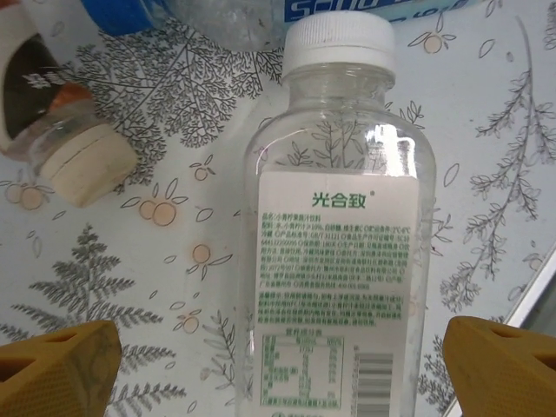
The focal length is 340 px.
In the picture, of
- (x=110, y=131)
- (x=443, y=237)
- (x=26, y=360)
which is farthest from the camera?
(x=443, y=237)

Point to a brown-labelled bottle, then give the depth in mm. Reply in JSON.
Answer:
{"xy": [52, 113], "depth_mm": 115}

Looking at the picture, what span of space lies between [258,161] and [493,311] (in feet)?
0.44

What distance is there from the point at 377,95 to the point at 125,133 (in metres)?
0.11

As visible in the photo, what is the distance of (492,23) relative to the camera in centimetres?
14.6

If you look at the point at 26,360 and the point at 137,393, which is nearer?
the point at 26,360

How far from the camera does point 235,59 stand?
0.15m

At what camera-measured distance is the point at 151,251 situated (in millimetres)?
154

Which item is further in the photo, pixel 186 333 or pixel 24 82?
pixel 186 333

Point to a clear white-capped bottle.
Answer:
[334, 252]

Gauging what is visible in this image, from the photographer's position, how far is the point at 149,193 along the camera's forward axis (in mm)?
151

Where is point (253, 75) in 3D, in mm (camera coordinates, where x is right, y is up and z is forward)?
(-9, 57, 147)

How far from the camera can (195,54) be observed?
0.478 ft

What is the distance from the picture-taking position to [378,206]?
111 mm

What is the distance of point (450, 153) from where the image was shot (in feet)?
0.50

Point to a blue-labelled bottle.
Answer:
[382, 9]

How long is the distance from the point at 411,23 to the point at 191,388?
7.56 inches

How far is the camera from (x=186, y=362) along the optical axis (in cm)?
15.9

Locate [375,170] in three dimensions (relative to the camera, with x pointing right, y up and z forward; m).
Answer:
(0.033, 0.012, 0.111)

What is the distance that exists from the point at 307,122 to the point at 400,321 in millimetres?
73
